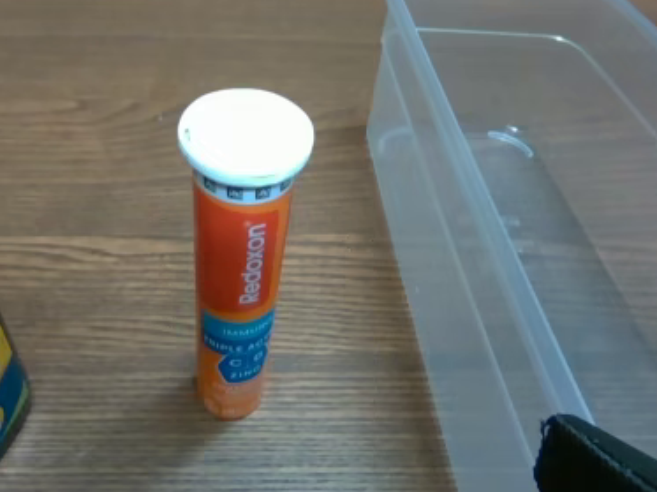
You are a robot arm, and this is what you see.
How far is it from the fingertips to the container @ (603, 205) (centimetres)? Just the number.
29.5
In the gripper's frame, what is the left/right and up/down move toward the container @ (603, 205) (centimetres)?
right by 19.0, down by 5.2
